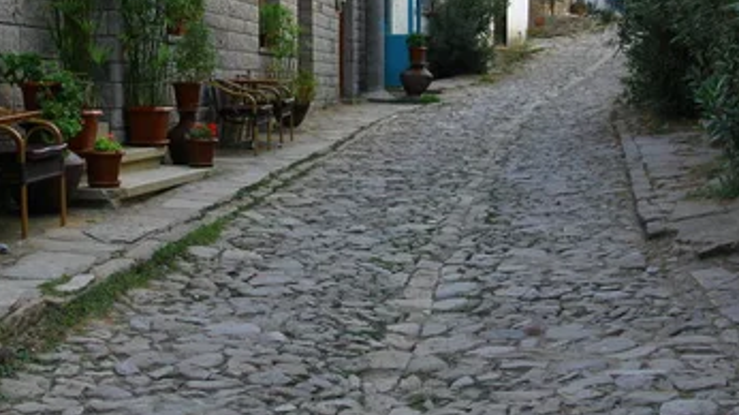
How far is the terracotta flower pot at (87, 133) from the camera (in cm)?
741.8
